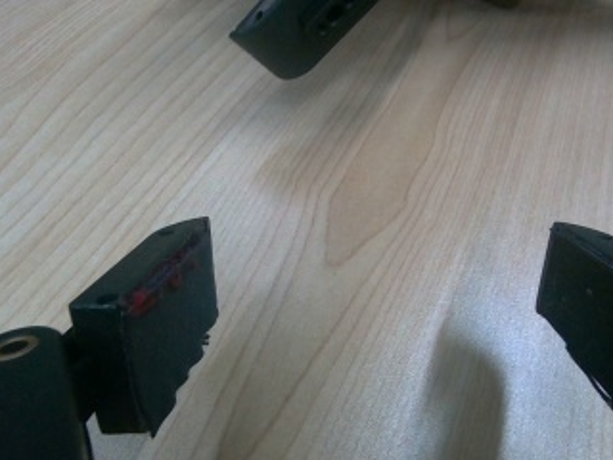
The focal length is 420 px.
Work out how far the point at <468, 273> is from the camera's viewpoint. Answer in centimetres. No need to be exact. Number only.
12

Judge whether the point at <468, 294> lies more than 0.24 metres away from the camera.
No.

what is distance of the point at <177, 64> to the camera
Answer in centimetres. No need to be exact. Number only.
17

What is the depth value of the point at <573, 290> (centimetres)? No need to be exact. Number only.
8

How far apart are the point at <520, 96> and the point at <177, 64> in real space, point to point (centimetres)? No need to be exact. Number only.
14

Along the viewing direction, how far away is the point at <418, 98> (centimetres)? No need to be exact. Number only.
16

